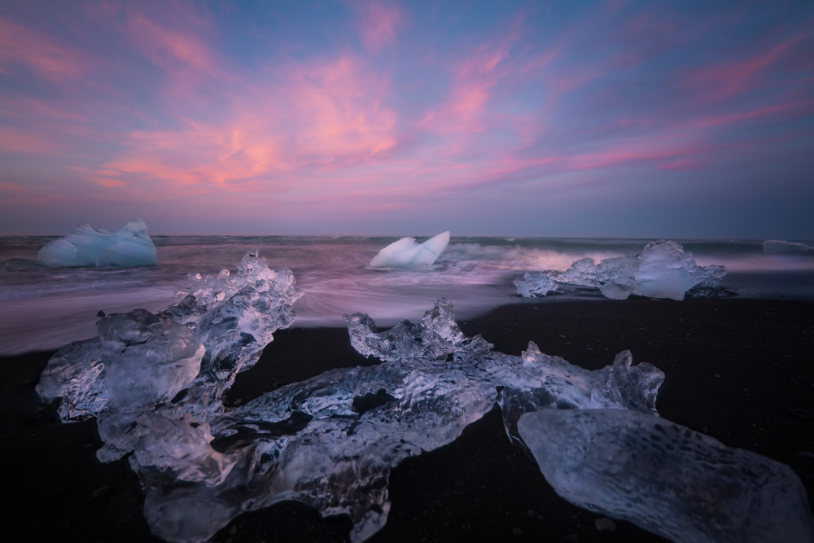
How much depth separates the spot at pixel column 619, row 435 from the jagged ice shard @ column 632, row 276? A rough figure will do.

Roughly 10 ft.

How much distance separates the camera from the spot at pixel column 641, row 431? A rough figure will do.

Roughly 6 ft.

What's the z-distance of the spot at pixel column 57, row 387 from the camera? A rough figure will do.

Roughly 7 ft.

Work out how far the spot at pixel column 143, row 399 is from the jagged ice shard @ column 632, row 276. A rough figure will do.

Roughly 16 ft.

How distant is the spot at pixel column 641, row 431 from the spot at pixel column 57, row 387? A rough figure will do.

Roughly 10 ft.

how far away is the spot at pixel column 143, row 399 from the camera in this shot
A rough figure will do.

Roughly 7 ft.

